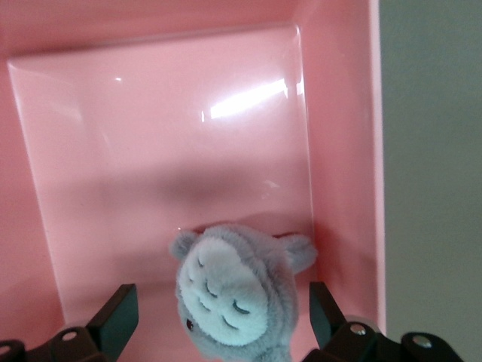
How far forward until the jaws are level with the pink rectangular plastic bin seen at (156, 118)?
About 68mm along the axis.
How much do the fingers need to go left or right to get in line with the grey plush toy?
My estimate is 7mm right.
Work out how far left or right the pink rectangular plastic bin is from the claw.
54mm left to line up with the pink rectangular plastic bin.
The grey plush toy: how far above or below the gripper axis, as the wrist camera sees it?
It's 3mm down.
